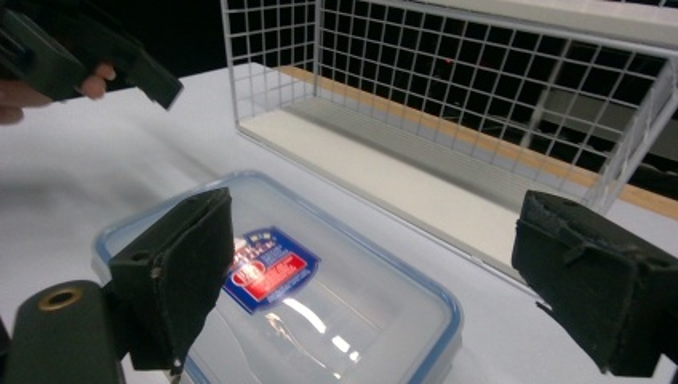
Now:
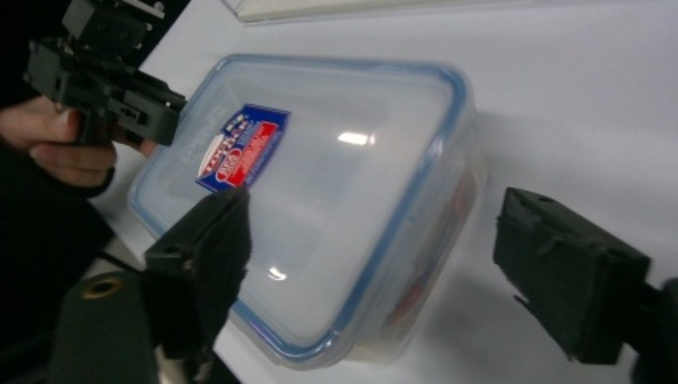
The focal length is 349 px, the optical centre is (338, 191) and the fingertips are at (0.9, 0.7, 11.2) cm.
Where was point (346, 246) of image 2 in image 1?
out of view
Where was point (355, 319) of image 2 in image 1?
out of view
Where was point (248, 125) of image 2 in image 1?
[275, 247]
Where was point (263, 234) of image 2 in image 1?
[281, 361]
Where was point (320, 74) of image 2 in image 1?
[345, 241]
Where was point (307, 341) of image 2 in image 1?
out of view
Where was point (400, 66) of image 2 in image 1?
[411, 272]
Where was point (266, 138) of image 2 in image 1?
[293, 269]
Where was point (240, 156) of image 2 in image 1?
[263, 271]
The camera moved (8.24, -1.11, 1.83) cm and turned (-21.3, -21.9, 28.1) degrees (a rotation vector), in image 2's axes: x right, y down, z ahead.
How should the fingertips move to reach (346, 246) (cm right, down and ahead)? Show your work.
Same point in image 1: out of view, so can't triangulate
Depth by eye ≈ 12.1 cm
Right of the camera = (x - centre x) · depth / focal length = (346 - 338) · 12.1 / 349 = 0.3 cm
Down from the camera = (y - centre y) · depth / focal length = (246 - 191) · 12.1 / 349 = 1.9 cm
From the fingertips = (right, down, depth) - fingertips = (0.3, 1.9, 12.1) - (0.9, 0.7, 11.2) = (-0.6, 1.2, 0.9) cm
Between the fingers? maybe
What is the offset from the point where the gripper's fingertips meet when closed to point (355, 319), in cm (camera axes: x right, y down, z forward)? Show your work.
Same point in image 1: out of view, so can't triangulate
Depth by eye ≈ 11.2 cm
Right of the camera = (x - centre x) · depth / focal length = (355 - 338) · 11.2 / 349 = 0.5 cm
Down from the camera = (y - centre y) · depth / focal length = (319 - 191) · 11.2 / 349 = 4.1 cm
From the fingertips = (right, down, depth) - fingertips = (0.5, 4.1, 11.2) - (0.9, 0.7, 11.2) = (-0.4, 3.4, 0.0) cm
Between the fingers? no
